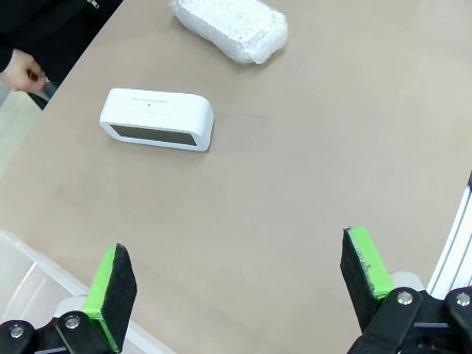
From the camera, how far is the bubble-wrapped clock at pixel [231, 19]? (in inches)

19.9 inches.

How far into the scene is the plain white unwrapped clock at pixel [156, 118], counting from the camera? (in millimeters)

450 millimeters.

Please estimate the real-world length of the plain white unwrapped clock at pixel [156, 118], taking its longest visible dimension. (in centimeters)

13.9 centimeters.

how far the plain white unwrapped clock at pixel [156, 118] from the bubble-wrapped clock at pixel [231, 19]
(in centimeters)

17.4 centimeters.

